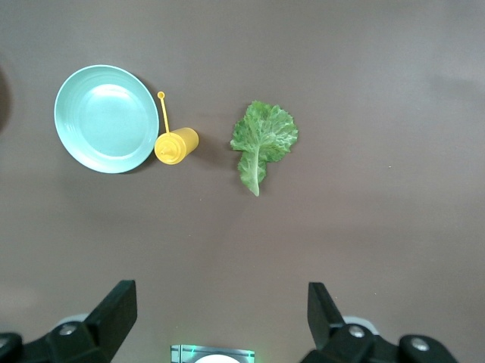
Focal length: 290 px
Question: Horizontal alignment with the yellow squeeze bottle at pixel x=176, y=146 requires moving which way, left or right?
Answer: Left, judging by the image.

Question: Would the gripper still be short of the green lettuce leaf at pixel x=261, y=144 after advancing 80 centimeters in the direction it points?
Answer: No.

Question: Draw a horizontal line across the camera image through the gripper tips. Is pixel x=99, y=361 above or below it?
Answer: Pixel x=99, y=361 appears below the gripper tips in the camera image.

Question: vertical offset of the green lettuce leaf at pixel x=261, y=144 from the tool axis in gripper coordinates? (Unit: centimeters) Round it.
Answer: The gripper should go 9 centimeters up.

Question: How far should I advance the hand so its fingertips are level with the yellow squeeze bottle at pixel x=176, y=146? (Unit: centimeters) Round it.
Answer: Looks like 27 centimeters.

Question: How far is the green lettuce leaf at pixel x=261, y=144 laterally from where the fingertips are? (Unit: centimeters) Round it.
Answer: 5 centimeters right, roughly.

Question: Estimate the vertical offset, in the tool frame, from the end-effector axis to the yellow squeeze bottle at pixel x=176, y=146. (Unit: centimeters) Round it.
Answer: You'd move 8 centimeters up.

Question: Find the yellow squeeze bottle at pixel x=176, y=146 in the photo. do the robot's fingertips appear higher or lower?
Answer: The robot's fingertips are lower in the photo.

